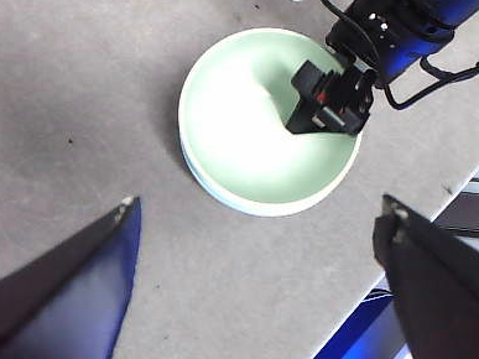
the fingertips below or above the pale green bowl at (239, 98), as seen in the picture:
Below.
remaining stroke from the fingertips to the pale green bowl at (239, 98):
322 millimeters.
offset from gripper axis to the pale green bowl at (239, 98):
Left by 17 millimeters, down by 88 millimeters.
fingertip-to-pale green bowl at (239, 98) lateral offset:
Left by 17 millimeters.
